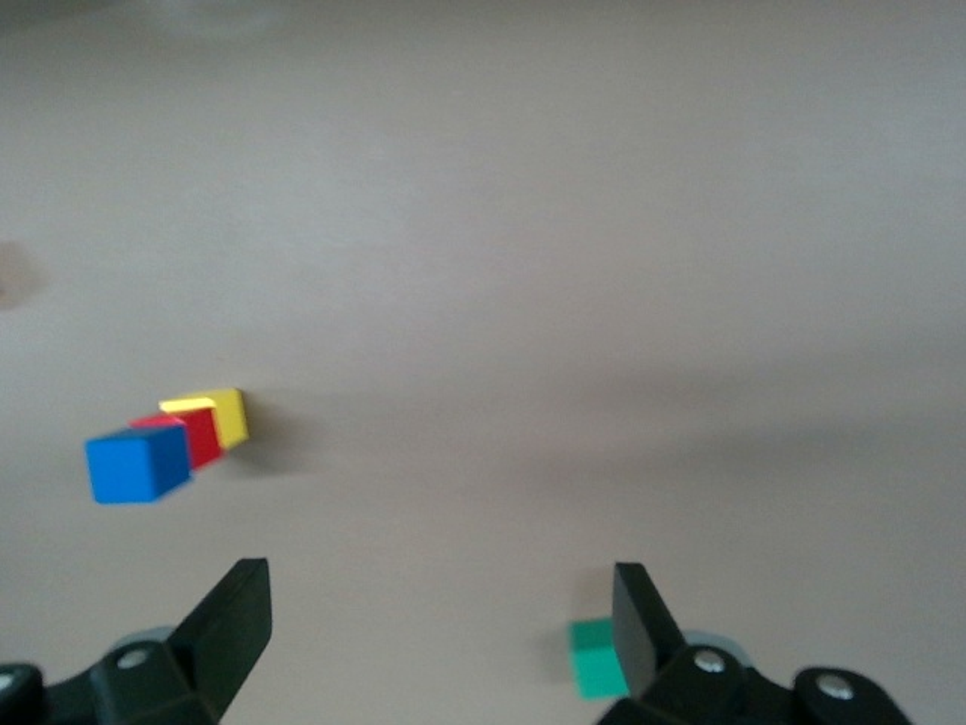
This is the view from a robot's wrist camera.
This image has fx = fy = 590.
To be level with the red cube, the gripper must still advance 13.4 in.
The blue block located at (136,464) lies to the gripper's left.
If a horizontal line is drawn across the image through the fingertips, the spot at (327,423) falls above it.
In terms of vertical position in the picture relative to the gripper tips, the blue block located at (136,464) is further up.
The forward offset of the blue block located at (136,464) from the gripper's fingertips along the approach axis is 10.3 in.
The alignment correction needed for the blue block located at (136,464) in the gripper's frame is 9.6 in left and 1.7 in down.
